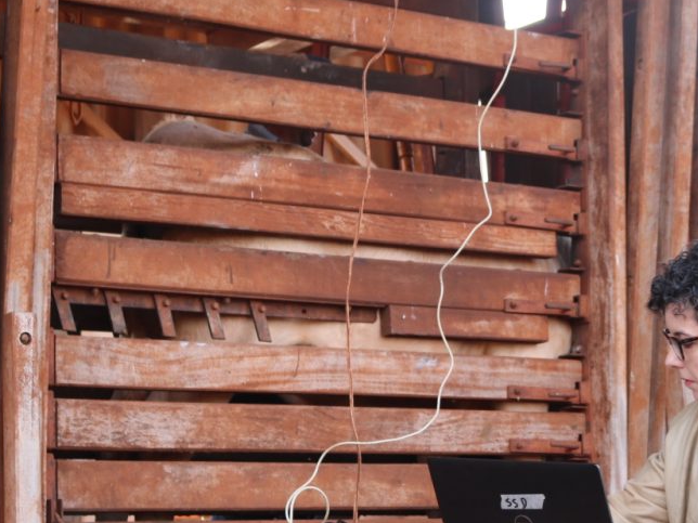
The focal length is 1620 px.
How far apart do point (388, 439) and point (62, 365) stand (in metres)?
1.14

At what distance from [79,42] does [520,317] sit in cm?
180

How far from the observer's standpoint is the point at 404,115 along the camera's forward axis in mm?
5735

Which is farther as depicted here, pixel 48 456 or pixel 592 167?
pixel 592 167

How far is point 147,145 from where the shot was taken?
5.29m

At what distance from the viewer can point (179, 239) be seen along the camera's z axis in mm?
5393

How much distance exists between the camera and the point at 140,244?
521cm

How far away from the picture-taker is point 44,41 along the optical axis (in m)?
5.01

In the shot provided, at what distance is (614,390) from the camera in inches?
231

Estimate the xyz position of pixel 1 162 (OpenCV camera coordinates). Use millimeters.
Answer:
(-1035, -292, 5006)

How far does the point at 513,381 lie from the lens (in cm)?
578

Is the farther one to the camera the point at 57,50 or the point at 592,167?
the point at 592,167

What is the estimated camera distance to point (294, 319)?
5.46 metres

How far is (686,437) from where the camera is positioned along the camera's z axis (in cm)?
408

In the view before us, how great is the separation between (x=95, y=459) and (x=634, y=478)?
5.82 ft

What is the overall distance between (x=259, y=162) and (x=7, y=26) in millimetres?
895

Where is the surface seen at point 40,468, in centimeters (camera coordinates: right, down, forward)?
(-90, 61, 484)

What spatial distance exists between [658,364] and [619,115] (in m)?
0.96

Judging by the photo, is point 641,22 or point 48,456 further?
point 641,22

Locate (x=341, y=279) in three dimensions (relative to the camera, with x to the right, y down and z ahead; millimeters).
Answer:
(-22, 63, 5483)

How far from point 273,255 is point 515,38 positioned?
133cm
